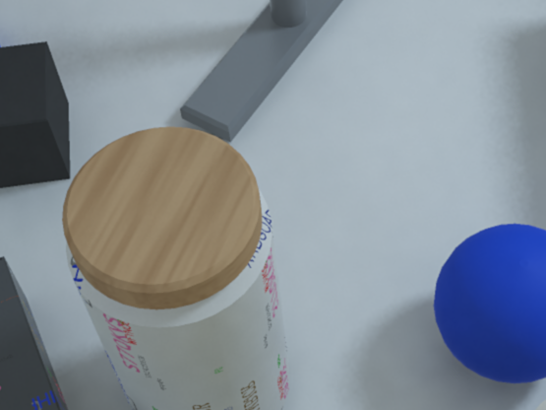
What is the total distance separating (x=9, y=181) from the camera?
537 mm

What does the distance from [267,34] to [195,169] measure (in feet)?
0.736

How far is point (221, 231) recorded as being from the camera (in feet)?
1.137

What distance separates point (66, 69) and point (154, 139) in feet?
0.752

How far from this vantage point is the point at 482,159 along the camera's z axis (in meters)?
0.533

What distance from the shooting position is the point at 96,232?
34.9 centimetres

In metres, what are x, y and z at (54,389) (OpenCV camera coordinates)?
(-0.089, 0.075, 0.444)

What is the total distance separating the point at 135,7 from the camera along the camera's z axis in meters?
0.602

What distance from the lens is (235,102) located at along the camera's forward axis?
546mm

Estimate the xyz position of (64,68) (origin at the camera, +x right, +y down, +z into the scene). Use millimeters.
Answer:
(-111, -72, 581)

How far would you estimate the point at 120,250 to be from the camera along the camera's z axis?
34.5 cm

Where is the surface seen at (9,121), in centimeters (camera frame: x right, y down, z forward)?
(-12.0, -3.8, 50.2)

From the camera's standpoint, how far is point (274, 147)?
54.5 cm

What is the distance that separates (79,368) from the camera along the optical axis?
48.5 centimetres
